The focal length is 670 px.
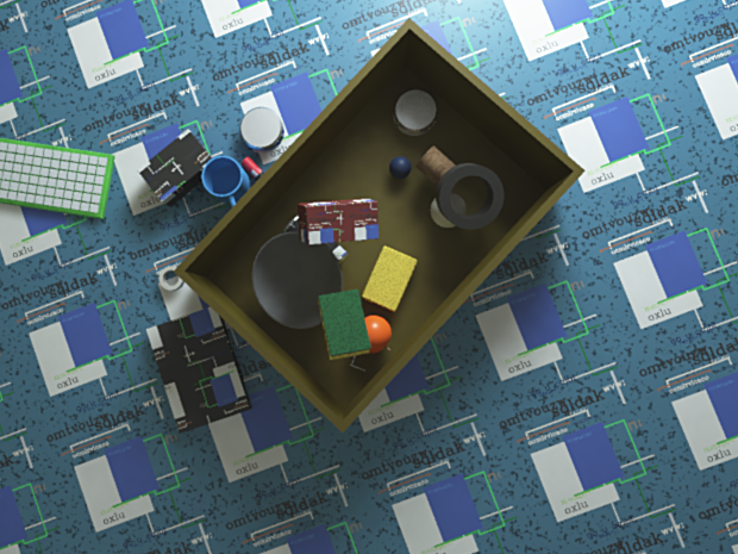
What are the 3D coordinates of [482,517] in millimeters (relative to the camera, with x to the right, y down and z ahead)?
(213, 454, 1281)

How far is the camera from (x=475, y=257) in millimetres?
1310

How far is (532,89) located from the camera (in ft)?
4.380

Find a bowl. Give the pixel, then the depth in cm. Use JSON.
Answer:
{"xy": [294, 279], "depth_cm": 126.0}

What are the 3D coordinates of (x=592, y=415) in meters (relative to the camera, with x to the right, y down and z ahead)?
(0.419, 0.261, 1.295)

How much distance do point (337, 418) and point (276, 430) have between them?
0.709ft

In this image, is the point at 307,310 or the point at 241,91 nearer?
the point at 307,310

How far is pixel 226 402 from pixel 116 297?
307 mm

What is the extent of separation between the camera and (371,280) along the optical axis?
127.2 centimetres

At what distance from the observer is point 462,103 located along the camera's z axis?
1270 millimetres

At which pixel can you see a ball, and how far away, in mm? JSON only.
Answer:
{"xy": [400, 167], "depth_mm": 1277}

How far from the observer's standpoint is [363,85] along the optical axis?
119.7 centimetres

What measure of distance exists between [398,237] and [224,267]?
0.346 m

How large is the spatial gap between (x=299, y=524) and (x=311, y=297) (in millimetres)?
438

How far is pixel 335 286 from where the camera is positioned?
1226 millimetres

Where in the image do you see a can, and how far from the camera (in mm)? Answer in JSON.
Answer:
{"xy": [262, 129], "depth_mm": 1290}

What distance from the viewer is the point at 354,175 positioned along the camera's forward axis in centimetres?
131.8

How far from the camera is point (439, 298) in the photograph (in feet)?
4.278
